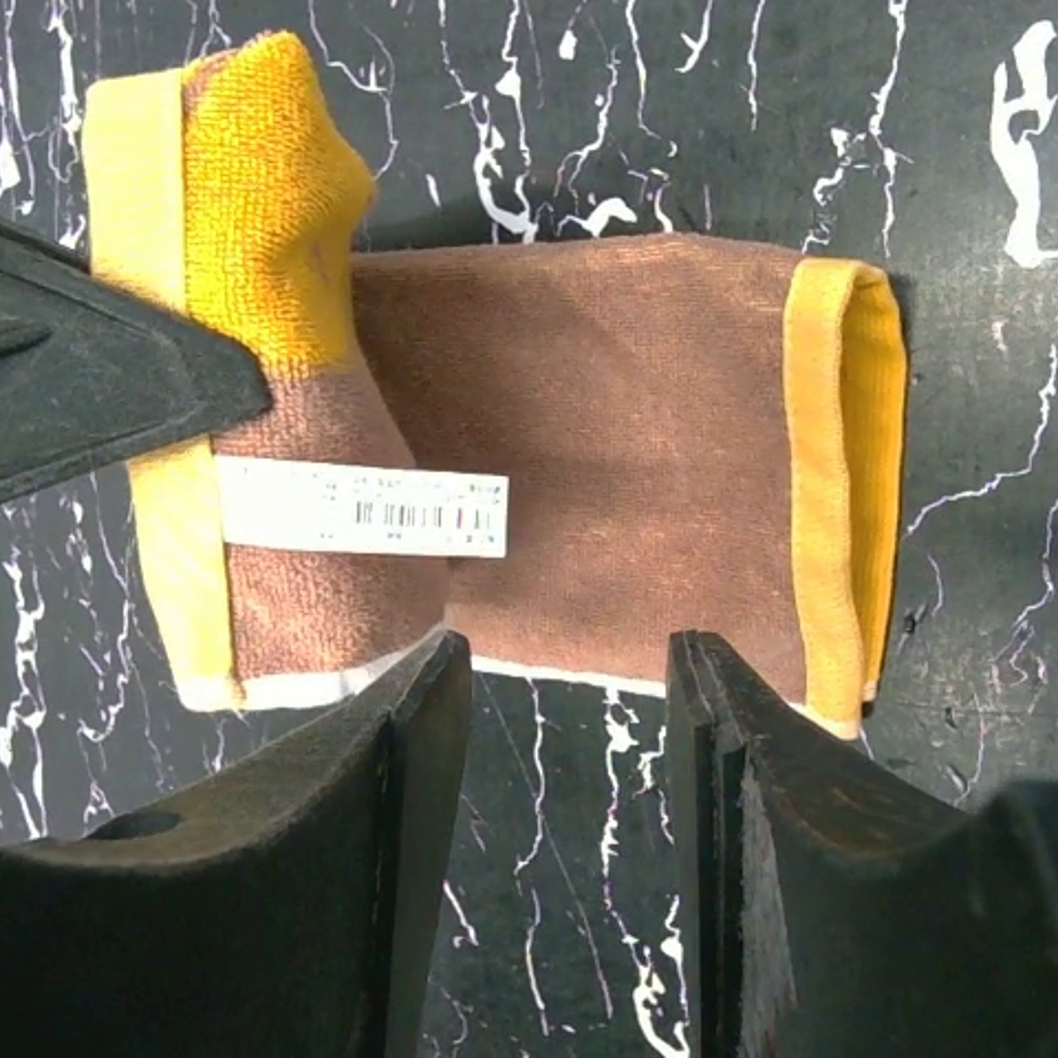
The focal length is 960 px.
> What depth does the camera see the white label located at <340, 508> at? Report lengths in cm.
I'd estimate 17.6 cm.
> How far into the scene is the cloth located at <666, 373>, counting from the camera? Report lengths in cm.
Around 25.5 cm.
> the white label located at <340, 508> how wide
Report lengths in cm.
1.5 cm, roughly.
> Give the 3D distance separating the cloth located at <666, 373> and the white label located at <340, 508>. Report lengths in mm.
It comes to 109 mm.
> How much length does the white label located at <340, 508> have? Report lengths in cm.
Around 5.2 cm, longest side.
